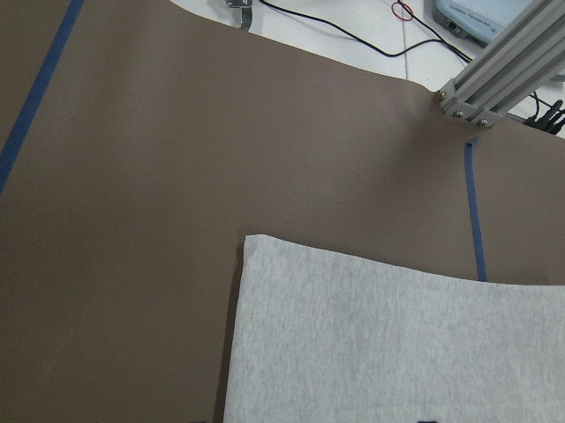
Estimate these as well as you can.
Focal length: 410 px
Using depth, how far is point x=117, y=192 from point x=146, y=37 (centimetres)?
15.2 centimetres
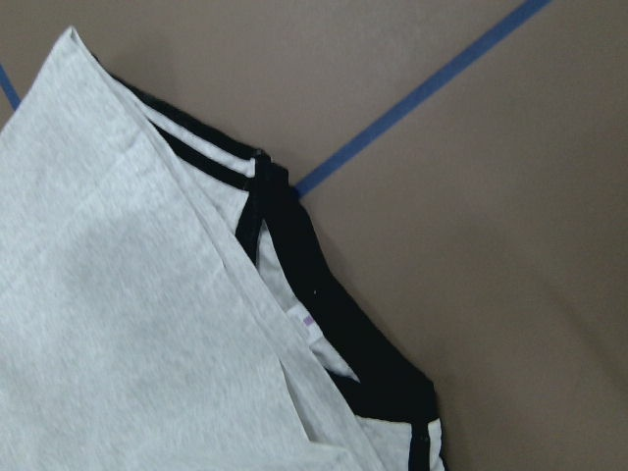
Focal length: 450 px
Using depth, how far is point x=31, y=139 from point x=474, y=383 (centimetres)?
34.9 centimetres
